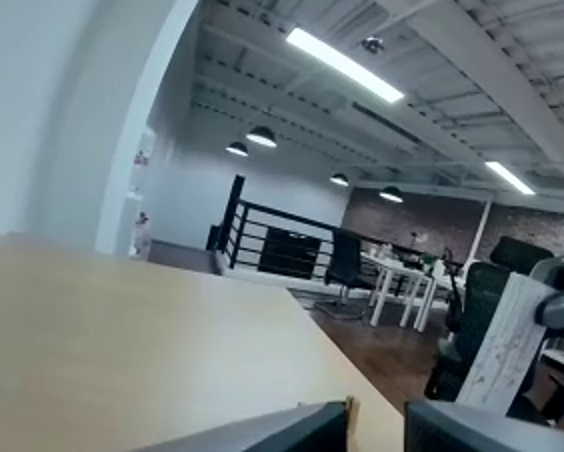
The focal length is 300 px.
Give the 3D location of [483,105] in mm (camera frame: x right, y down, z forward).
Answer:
(2288, -1507, 2939)

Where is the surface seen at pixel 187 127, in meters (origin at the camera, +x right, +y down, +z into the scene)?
(-1.633, -1.657, 5.141)

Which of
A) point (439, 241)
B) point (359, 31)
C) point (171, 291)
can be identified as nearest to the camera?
point (171, 291)

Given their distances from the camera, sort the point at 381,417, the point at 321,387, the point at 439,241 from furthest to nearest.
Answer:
the point at 439,241
the point at 321,387
the point at 381,417

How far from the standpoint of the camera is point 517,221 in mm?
3734

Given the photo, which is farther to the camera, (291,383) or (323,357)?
(323,357)

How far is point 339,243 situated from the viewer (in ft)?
11.24

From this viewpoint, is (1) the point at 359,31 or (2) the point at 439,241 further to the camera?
(2) the point at 439,241

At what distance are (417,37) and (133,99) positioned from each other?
8.394 ft

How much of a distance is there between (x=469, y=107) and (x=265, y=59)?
2791mm

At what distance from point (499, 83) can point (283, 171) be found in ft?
11.41

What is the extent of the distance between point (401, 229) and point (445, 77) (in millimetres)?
2490

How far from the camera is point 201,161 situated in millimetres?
5198

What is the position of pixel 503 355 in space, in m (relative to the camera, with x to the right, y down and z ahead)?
(0.178, 0.108, 0.192)

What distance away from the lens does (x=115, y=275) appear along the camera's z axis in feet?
2.98

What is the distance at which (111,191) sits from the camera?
1341mm

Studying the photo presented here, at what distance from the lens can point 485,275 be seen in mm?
1263

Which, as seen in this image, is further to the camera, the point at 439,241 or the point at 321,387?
the point at 439,241

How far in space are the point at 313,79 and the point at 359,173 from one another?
1.79 m

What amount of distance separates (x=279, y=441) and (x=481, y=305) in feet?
5.00

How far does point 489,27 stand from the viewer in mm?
1951

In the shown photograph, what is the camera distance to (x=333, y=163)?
5.11m

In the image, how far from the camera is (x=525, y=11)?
5.226 ft
